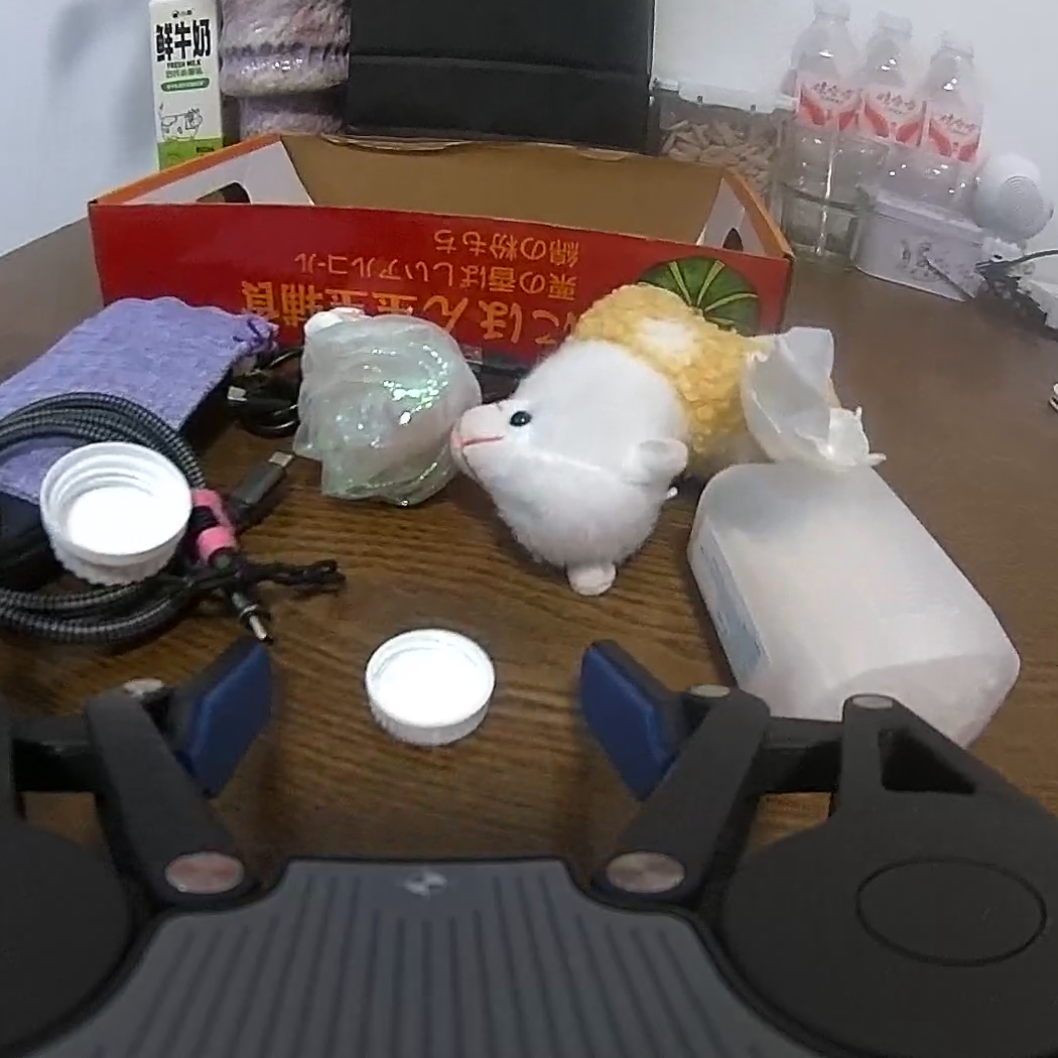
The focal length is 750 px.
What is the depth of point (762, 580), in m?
0.171
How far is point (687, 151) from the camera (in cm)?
53.8
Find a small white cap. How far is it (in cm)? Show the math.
Location: (430, 686)
Endpoints: (364, 688), (494, 688)
Size in pixels = 494 - 364 = 130 px
Physical size ≈ 3.1 cm
Distance from the camera = focal length × physical size / size in pixels = 750 × 3.1 / 130 = 17.9 cm
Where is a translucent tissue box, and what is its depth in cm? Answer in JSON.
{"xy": [841, 585], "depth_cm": 15.7}
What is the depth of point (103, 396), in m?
0.229
